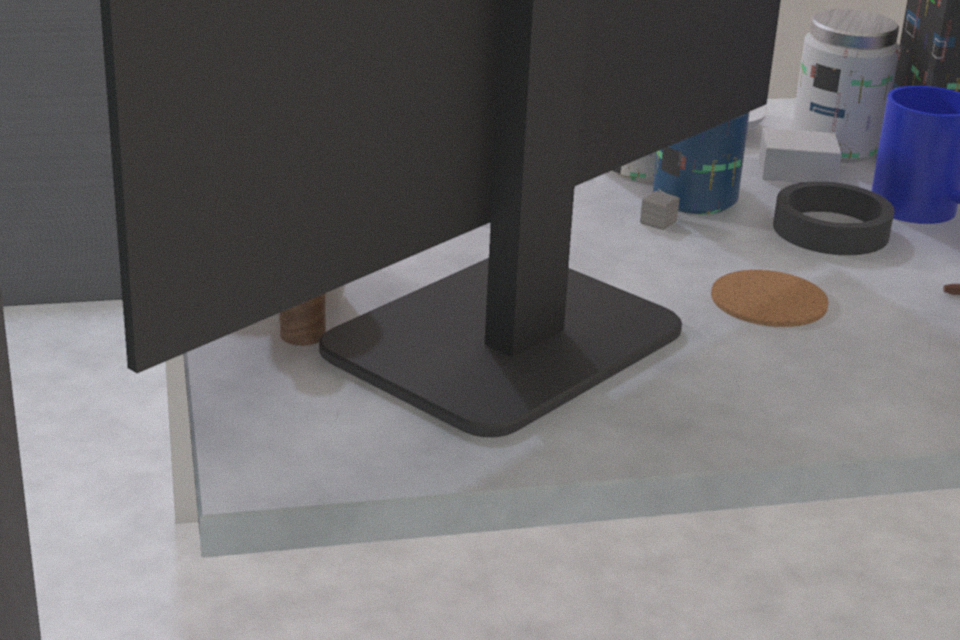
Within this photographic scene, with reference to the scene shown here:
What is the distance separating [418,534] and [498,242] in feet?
0.676

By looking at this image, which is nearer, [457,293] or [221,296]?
[221,296]

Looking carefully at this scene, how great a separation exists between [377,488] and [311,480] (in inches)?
1.56

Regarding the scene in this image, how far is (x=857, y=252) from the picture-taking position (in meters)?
1.221

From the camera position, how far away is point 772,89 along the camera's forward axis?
1.934 m

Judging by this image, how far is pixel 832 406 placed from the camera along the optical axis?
3.319 feet

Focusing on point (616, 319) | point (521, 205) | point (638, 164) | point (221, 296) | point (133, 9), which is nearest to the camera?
point (133, 9)

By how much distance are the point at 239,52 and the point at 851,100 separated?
73.1cm

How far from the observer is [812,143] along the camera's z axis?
1353 millimetres

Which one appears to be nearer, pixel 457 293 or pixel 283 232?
pixel 283 232

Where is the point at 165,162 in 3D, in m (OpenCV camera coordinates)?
(-0.159, -0.080, 0.781)

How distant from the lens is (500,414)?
0.966 metres

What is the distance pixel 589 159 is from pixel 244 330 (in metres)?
0.267

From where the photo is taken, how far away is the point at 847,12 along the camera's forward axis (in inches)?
54.97

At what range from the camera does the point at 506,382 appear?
100.2cm

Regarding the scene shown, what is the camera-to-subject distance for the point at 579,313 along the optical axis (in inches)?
42.99

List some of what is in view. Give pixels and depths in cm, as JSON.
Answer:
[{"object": "monitor", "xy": [401, 164], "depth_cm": 91.9}, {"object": "cube", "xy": [659, 210], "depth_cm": 124.3}]

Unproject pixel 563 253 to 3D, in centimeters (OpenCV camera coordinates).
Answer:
(5.6, -4.5, 103.5)
